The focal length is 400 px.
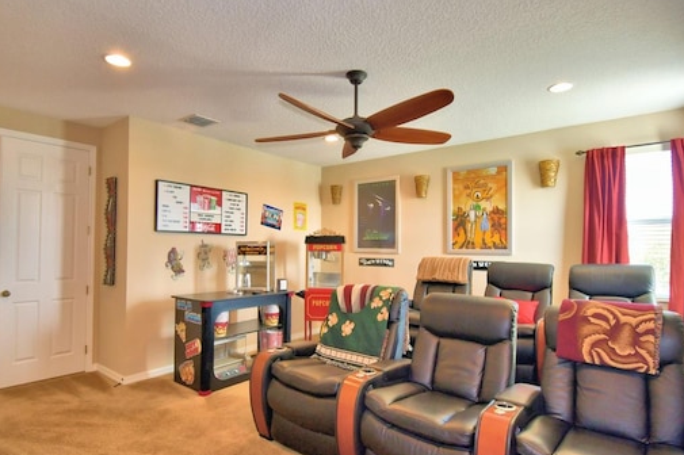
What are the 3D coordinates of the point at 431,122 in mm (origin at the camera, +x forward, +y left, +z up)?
(4118, -886, 1046)

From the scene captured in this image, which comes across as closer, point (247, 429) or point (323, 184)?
point (247, 429)

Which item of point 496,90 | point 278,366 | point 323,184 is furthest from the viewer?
point 323,184

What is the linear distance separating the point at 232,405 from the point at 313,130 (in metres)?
2.82

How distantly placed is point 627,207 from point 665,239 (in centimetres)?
42

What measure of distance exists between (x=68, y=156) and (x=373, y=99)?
3.12 m

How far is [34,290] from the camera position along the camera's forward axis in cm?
372

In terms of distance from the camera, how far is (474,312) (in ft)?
8.16

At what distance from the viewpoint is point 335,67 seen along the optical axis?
2.86 m

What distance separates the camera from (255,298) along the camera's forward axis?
4.09 meters

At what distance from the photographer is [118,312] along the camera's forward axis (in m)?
3.87

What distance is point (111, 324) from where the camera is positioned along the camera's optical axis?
3933 millimetres

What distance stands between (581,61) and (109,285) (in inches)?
177

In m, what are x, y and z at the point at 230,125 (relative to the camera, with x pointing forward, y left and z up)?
(4.15, 1.16, 1.05)

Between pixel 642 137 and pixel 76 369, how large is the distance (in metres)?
6.05

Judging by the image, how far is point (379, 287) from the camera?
9.79 ft

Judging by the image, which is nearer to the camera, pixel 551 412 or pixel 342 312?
pixel 551 412

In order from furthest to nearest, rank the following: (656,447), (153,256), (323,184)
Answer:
(323,184), (153,256), (656,447)

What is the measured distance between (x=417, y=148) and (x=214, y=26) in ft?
11.0

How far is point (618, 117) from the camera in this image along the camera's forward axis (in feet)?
13.3

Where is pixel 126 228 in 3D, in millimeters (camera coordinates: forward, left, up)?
(3832, 2114, -10)

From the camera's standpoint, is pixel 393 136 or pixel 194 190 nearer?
pixel 393 136

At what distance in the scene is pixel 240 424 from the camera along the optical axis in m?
2.97
